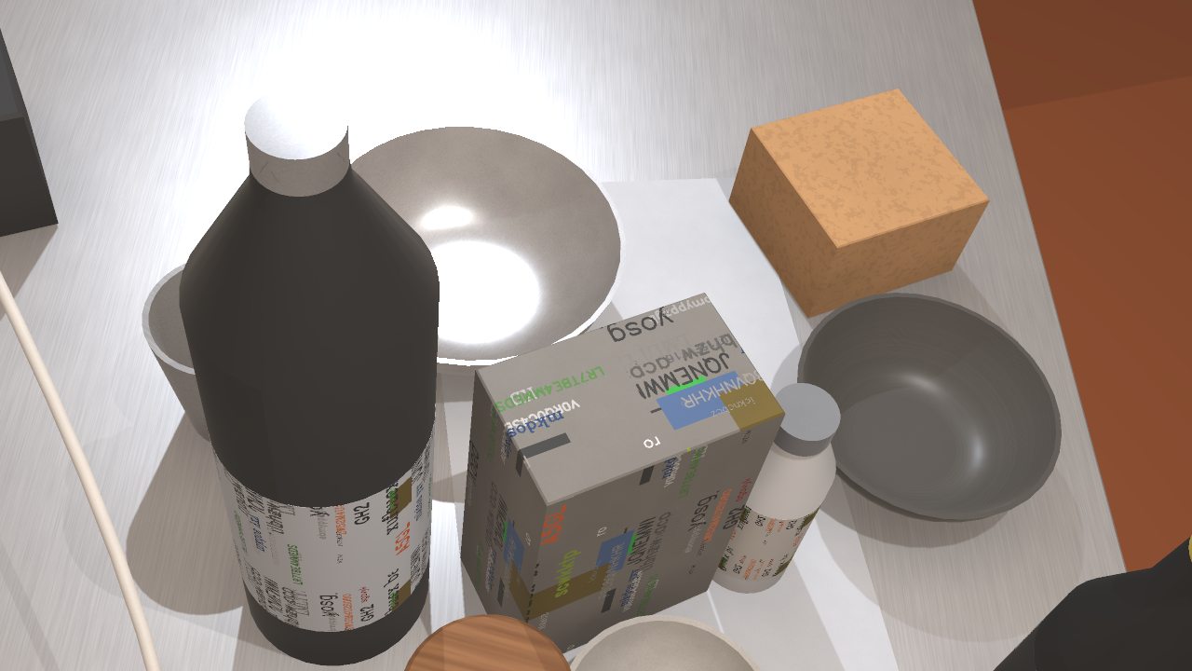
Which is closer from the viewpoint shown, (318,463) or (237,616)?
(318,463)

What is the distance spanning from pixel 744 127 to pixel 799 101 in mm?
50

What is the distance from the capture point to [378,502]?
490 millimetres

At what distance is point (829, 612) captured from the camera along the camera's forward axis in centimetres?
64.8

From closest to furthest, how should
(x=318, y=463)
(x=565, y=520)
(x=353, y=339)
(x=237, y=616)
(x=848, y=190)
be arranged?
(x=353, y=339)
(x=318, y=463)
(x=565, y=520)
(x=237, y=616)
(x=848, y=190)

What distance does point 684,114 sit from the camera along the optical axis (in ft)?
2.79

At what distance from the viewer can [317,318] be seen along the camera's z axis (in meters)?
0.41

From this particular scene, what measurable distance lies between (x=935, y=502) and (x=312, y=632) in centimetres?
33.2

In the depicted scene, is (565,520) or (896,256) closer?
(565,520)

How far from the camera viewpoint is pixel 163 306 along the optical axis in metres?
0.62

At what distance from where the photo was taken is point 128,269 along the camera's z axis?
722 millimetres

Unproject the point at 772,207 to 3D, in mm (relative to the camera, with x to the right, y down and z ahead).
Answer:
(105, -76, 759)

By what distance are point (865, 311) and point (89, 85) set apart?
1.631 ft

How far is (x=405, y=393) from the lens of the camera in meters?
0.45

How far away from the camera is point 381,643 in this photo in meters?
0.60

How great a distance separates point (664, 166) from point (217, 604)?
1.272ft

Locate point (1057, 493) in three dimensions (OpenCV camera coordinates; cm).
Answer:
(25.6, 8.7, 70.9)
